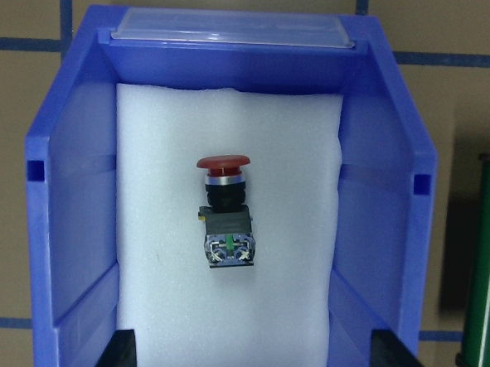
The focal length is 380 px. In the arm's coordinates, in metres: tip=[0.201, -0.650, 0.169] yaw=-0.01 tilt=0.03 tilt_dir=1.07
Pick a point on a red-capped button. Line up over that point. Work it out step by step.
Red-capped button: at (221, 165)
Spot straight below the gripper: (243, 265)
Gap right in the image ≈ -0.014 m
Gap up in the image ≈ 0.072 m
Image right, in the arm's axes = (cos(yaw), sin(yaw)) = (cos(-0.01), sin(-0.01)) = (1.000, -0.010)
Image up, in the arm's axes = (-sin(yaw), cos(yaw)) = (0.010, 1.000)
Move = gap right * image right + gap up * image up = -0.014 * (1.000, -0.010) + 0.072 * (0.010, 1.000) = (-0.013, 0.072) m
Goal = tip + move = (0.201, -0.650) + (-0.013, 0.072) = (0.188, -0.578) m
Distance to move = sqrt((-0.013)^2 + 0.072^2) = 0.073 m
Lined up before the move (within 0.02 m)? 0.073 >= 0.02, so no
